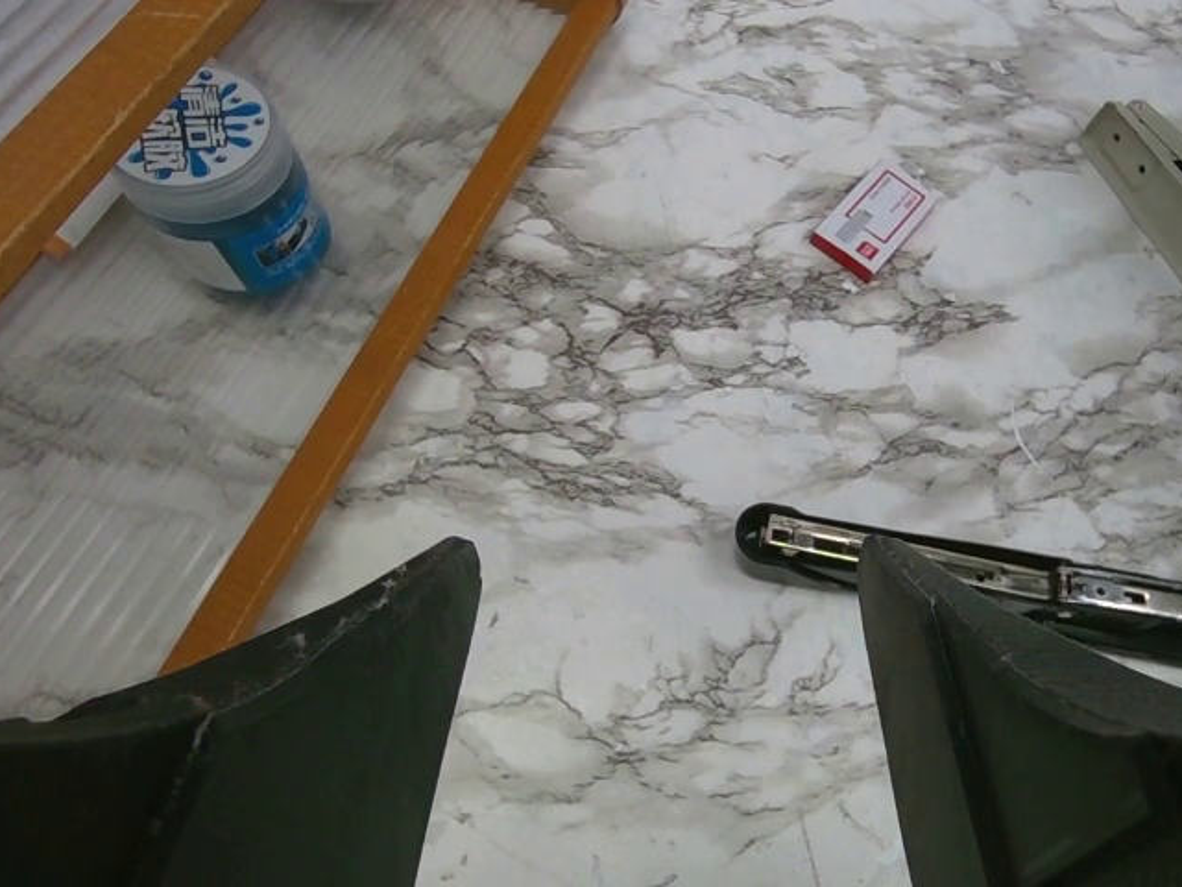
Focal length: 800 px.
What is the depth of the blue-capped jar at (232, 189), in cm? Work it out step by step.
Physical size ≈ 6.4 cm
Edges: (168, 244), (291, 140)
Apparent size = √((291 - 168)² + (244 - 140)²) = 161 px
Distance = focal length · physical size / apparent size = 800 · 6.4 / 161 = 31.8 cm
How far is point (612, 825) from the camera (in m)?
0.308
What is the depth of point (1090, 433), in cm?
40.4
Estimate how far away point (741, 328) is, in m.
0.400
